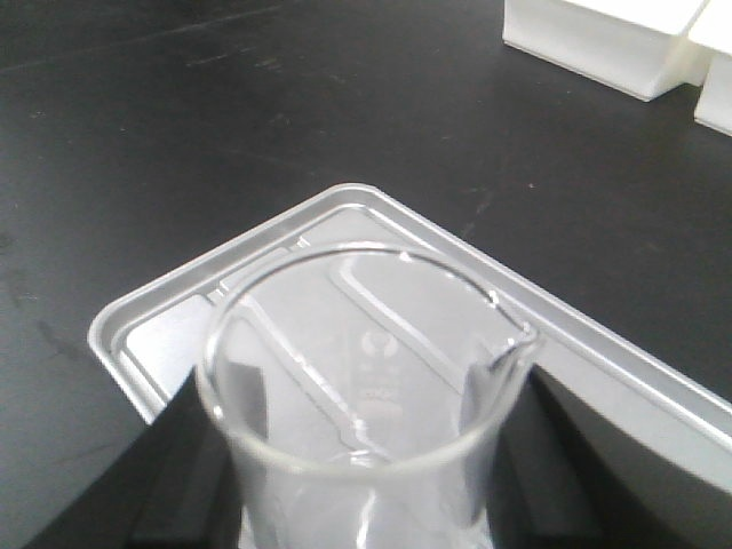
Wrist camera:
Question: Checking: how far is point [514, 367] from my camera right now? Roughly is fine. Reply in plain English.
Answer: 104 millimetres.

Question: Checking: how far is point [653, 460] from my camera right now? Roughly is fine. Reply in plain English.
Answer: 77 millimetres.

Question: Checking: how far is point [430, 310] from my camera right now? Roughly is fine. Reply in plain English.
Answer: 132 millimetres.

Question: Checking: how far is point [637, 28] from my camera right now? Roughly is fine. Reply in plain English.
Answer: 357 millimetres.

